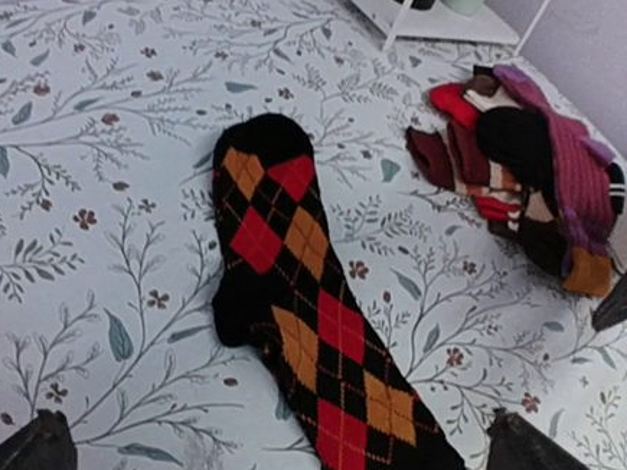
- How much more depth does the spot at pixel 485,204 have than the spot at pixel 304,413, in cm? No need to be exact. Reply in plain English.
- The depth of the spot at pixel 485,204 exceeds that of the spot at pixel 304,413 by 16 cm.
- In this picture, how far from the camera is the spot at pixel 221,88, in cm? No need to be exact. Reply in plain English.
- In camera coordinates, the spot at pixel 221,88 has a depth of 44 cm.
- Okay, the spot at pixel 532,180 versus the spot at pixel 495,394: which one's closer to the camera? Reply in plain English.
- The nearer to the camera, of the spot at pixel 532,180 and the spot at pixel 495,394, is the spot at pixel 495,394.
